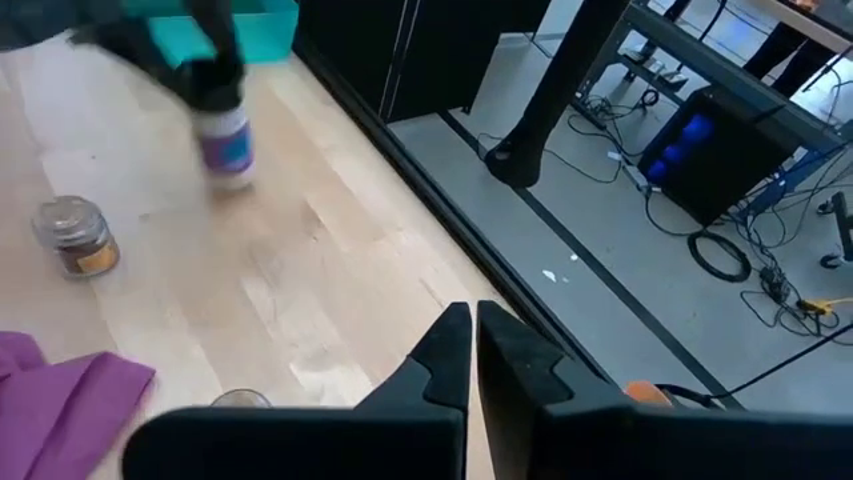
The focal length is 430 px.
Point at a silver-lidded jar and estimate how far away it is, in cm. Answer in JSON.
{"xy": [69, 224], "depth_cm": 29.1}
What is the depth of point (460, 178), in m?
1.85
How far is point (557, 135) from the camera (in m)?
2.28
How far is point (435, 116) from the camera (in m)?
2.07
